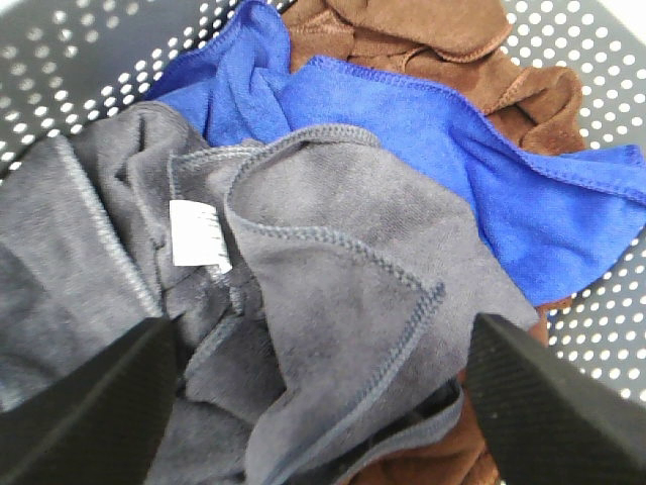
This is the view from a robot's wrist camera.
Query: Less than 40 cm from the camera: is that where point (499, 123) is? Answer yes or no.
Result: yes
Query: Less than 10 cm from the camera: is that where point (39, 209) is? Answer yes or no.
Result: no
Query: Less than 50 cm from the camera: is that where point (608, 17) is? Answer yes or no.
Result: yes
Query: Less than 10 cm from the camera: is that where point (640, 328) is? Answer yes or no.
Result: no
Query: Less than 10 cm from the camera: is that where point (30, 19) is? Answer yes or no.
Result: no
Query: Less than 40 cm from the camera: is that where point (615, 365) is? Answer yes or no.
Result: yes
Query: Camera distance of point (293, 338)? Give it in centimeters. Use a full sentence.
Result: In this image, the depth of point (293, 338) is roughly 19.4 cm.
